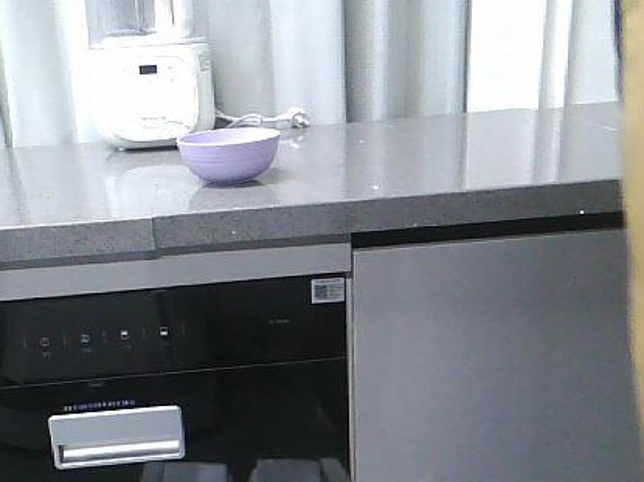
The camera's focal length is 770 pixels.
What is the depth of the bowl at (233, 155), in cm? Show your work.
True size: about 11.5 cm
Edge pixels: (182, 155), (273, 155)
Size in pixels = 273 - 182 = 91 px
Depth = focal length * true size / size in pixels = 770 * 11.5 / 91 = 97.3 cm
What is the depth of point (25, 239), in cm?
85.7
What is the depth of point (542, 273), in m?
0.925
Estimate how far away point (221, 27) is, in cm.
139.7
